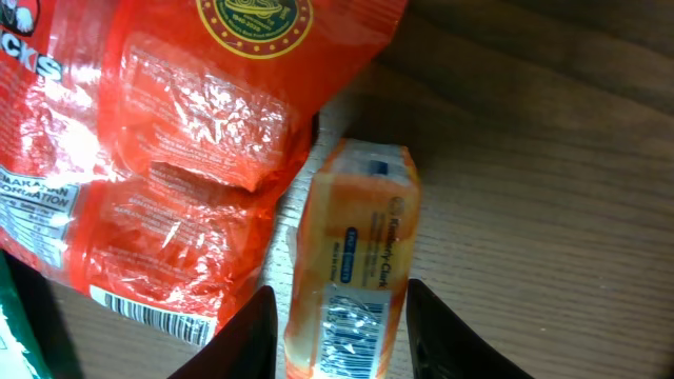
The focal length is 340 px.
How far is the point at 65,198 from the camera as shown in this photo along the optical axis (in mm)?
107

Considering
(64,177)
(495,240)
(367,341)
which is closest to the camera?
(367,341)

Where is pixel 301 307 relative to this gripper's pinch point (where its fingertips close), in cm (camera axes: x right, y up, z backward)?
(-0.8, 0.5, 1.0)

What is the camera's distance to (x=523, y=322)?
5.51 inches

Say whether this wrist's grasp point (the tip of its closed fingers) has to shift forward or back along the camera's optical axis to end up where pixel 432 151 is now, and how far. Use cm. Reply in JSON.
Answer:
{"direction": "forward", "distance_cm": 2.7}

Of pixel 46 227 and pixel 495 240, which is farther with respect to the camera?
pixel 495 240

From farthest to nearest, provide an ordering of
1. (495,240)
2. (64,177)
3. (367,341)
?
(495,240) > (64,177) > (367,341)

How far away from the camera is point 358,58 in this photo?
0.097 meters

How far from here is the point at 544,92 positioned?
0.113 m

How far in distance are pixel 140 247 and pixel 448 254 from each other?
0.363 feet

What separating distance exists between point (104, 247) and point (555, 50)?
0.522ft

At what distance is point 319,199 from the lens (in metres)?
0.080

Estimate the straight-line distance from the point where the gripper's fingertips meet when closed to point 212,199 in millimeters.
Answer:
52

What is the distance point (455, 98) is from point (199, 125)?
0.083 m

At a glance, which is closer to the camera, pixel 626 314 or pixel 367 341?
pixel 367 341

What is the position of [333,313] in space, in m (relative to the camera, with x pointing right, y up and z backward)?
(0.000, -0.030, -0.082)

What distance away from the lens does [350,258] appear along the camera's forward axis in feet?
0.259

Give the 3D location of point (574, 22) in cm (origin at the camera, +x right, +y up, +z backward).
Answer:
(7.6, 5.2, -10.7)

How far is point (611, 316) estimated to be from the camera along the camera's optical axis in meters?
0.135

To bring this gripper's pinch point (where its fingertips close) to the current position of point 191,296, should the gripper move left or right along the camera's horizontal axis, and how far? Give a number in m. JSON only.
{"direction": "left", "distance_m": 0.048}

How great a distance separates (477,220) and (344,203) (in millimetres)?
73

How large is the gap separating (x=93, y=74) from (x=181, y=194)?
0.040 meters

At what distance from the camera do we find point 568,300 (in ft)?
0.443

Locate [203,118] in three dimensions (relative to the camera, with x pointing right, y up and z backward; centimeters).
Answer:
(-3.7, 2.0, -9.7)

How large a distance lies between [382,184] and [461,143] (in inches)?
2.25

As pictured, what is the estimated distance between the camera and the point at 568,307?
136 millimetres
